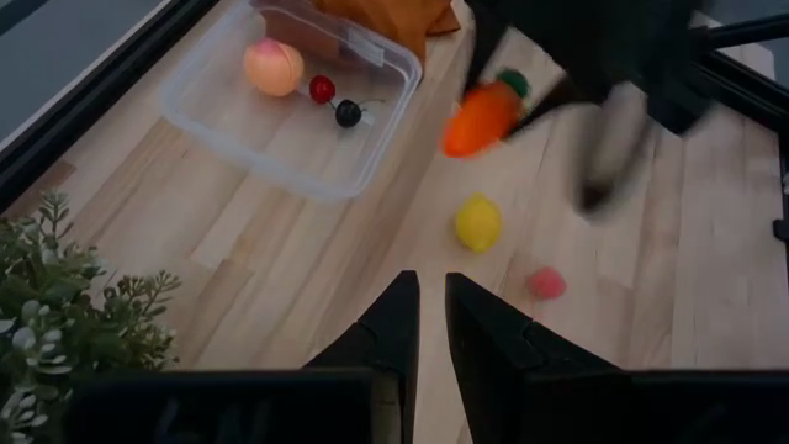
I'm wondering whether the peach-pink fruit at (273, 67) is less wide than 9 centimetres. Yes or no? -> yes
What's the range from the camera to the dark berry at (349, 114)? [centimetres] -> 37.8 centimetres
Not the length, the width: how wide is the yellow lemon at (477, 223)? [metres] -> 0.044 metres
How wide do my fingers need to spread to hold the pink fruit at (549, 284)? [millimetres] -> 33 millimetres
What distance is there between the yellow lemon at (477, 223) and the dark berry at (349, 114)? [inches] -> 6.2 inches
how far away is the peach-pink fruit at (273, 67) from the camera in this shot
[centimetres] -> 34.7 centimetres
